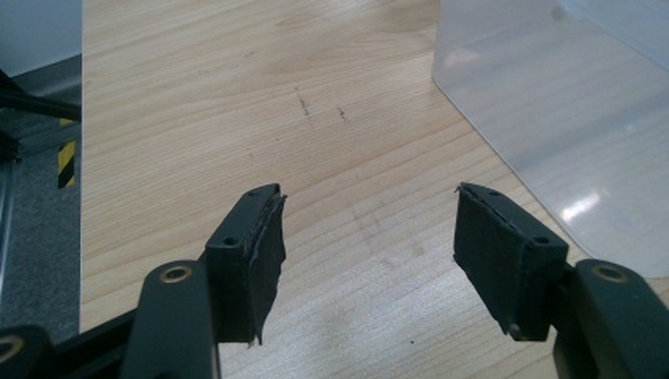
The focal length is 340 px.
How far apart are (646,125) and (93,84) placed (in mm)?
332

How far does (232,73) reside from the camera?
253 mm

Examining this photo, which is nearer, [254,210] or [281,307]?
[254,210]

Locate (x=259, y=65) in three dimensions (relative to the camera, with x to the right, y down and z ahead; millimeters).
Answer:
(-55, -91, 254)

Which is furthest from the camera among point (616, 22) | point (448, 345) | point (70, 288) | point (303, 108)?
point (70, 288)

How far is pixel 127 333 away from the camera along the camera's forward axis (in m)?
0.062

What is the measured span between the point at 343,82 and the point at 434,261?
0.136 m

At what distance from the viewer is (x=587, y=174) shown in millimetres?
143

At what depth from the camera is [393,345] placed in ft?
0.477

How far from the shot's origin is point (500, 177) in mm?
183

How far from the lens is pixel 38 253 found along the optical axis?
0.862 m

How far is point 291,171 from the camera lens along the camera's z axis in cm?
20.0

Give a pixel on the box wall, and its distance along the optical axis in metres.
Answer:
[568, 119], 0.139 metres

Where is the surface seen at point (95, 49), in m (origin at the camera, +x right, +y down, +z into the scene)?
(-0.203, -0.118, 0.288)

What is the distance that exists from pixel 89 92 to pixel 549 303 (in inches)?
12.41

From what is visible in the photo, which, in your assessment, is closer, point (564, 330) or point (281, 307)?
point (564, 330)

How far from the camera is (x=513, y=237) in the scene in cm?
7.5

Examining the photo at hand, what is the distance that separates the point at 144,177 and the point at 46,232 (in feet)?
3.093
